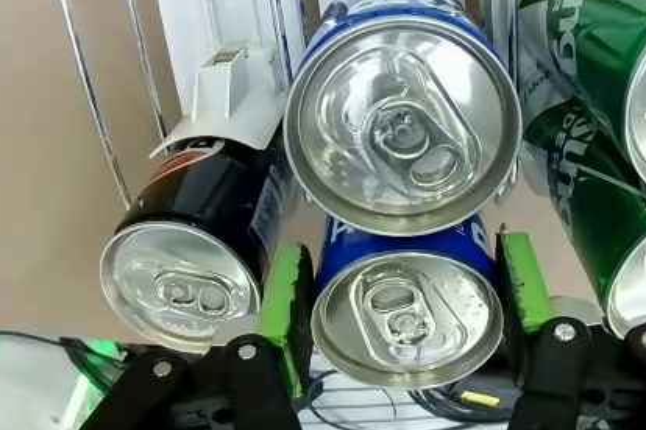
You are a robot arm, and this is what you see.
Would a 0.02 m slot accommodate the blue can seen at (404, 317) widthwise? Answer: no
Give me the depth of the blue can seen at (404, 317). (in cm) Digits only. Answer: 13.8
